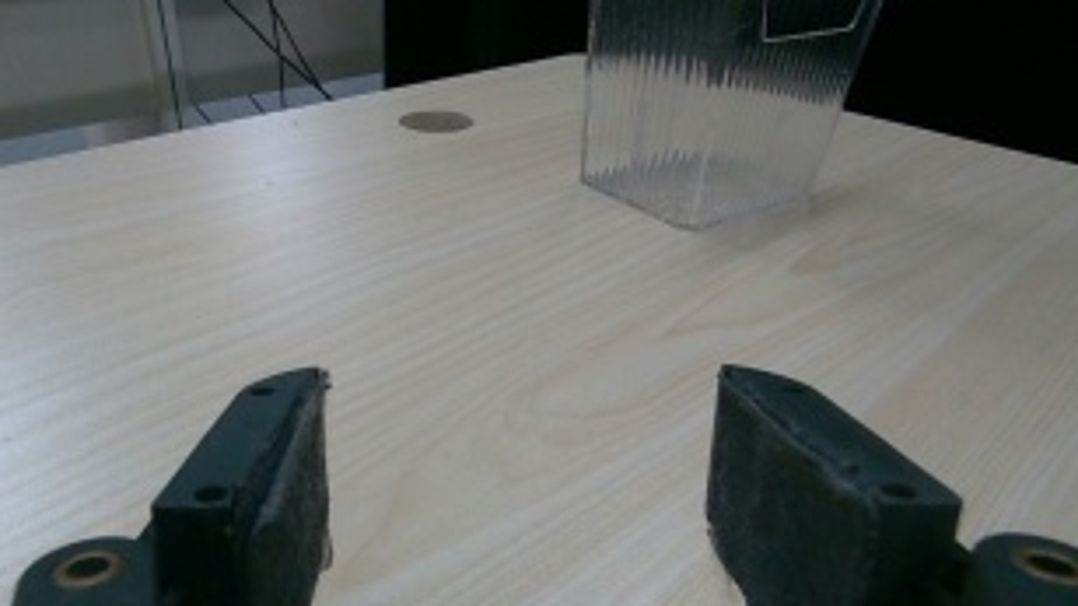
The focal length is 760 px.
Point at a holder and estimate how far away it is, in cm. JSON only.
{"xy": [726, 89], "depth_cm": 31.3}
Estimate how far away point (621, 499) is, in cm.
20.6
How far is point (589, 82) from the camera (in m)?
0.369
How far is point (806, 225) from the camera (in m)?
0.369
